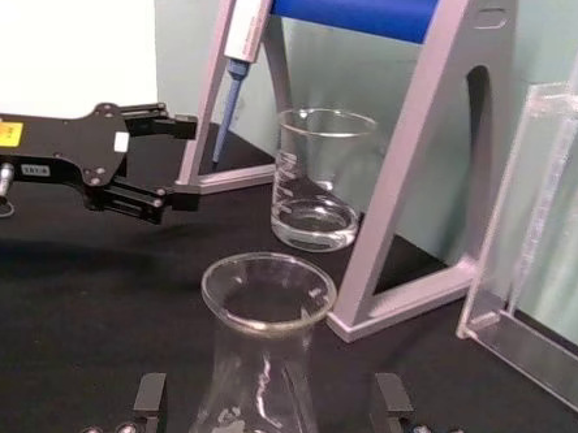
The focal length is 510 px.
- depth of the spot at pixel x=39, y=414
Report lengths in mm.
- Approximately 287 mm
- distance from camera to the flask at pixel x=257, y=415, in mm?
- Approximately 176 mm
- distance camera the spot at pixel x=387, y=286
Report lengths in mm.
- Approximately 451 mm
